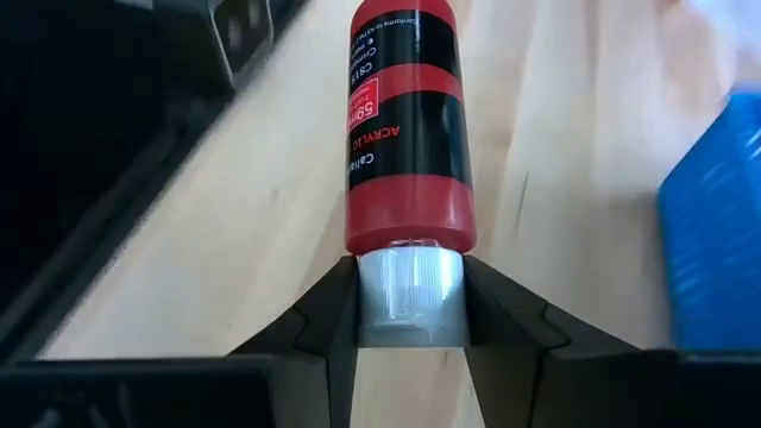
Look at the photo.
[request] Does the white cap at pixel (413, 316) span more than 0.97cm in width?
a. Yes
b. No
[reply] a
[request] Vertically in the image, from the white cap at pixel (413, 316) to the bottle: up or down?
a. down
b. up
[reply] b
